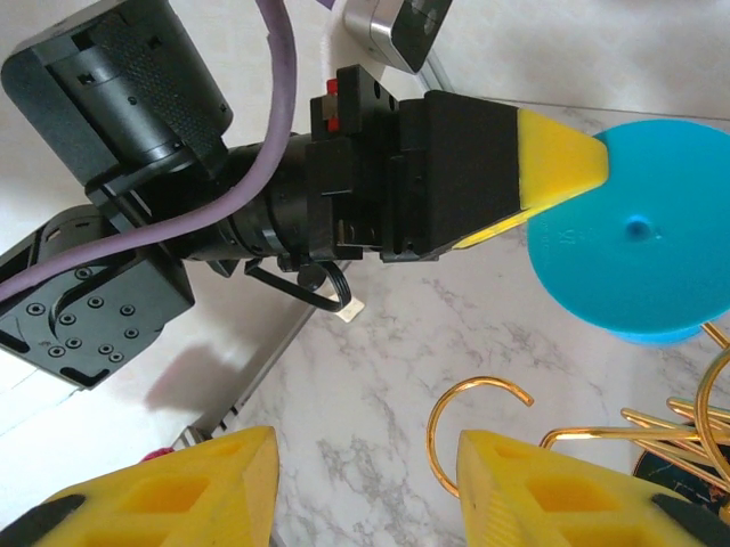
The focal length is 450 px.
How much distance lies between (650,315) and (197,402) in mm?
726

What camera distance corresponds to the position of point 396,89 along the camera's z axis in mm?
765

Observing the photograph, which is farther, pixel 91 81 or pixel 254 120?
pixel 254 120

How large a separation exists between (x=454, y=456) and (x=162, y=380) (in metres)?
0.45

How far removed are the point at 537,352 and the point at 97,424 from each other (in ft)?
2.01

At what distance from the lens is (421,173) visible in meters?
0.17

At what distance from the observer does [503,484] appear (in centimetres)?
6.7

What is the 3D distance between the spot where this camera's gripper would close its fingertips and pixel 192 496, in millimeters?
36

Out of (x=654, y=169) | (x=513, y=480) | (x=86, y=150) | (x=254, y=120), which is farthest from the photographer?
(x=254, y=120)

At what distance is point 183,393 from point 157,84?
645 mm

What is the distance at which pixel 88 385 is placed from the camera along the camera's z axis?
211mm

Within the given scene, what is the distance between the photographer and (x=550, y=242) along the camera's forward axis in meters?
0.17

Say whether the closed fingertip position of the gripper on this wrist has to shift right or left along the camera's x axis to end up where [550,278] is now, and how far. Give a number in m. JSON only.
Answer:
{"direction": "right", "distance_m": 0.068}

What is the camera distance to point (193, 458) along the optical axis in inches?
2.98

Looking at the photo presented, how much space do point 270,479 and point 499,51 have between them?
0.70m

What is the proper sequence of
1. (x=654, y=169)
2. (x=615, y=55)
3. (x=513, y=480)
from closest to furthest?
(x=513, y=480) < (x=654, y=169) < (x=615, y=55)

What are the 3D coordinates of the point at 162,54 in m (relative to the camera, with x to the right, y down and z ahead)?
(-0.075, -0.083, 0.165)

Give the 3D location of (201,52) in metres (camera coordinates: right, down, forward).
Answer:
(-0.204, -0.281, 0.557)

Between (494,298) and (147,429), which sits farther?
(147,429)

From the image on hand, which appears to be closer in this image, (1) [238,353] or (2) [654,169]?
(2) [654,169]

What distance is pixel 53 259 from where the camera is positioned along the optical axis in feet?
0.61

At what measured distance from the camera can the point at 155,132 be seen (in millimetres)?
174

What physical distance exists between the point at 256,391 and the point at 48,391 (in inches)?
20.27

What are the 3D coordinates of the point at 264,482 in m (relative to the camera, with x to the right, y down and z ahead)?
(-0.019, 0.038, 0.083)

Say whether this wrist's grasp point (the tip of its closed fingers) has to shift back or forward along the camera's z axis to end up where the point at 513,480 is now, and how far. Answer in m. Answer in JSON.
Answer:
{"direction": "back", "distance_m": 0.025}

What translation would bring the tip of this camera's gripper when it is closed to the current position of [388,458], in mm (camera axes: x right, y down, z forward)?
(27, 178, 434)

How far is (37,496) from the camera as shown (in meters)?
0.63
